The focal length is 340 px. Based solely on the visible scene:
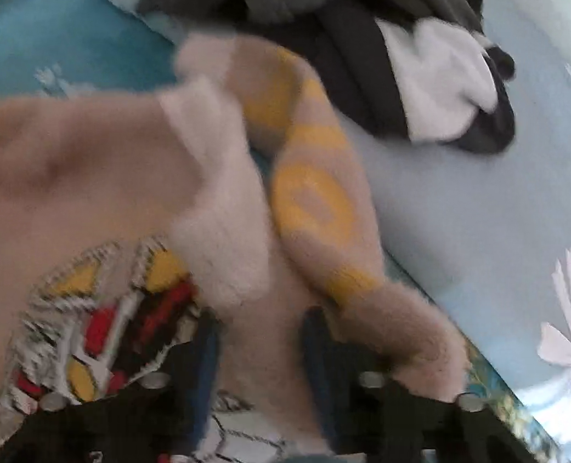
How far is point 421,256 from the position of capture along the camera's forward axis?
0.268 m

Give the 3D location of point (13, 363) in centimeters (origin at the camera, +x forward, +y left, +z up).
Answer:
(13.1, 15.0, -7.5)

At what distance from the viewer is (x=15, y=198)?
0.151 m

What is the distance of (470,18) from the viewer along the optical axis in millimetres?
244

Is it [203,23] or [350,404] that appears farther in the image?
[203,23]

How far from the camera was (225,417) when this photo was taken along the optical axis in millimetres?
136

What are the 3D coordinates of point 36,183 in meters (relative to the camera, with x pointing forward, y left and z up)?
(0.156, 0.145, 0.029)

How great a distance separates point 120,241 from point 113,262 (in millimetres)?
12

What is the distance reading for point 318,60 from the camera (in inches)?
9.66

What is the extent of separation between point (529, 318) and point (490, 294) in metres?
0.055

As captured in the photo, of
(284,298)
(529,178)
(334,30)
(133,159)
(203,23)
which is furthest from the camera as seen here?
(529,178)

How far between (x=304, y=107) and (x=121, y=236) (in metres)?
0.120

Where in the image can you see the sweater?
(84, 183)

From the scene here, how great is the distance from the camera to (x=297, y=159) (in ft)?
0.529

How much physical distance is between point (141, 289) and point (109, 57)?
25.6 cm

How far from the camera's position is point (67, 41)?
0.868 ft

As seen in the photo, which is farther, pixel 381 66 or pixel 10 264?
pixel 381 66

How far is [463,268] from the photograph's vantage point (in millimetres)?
253
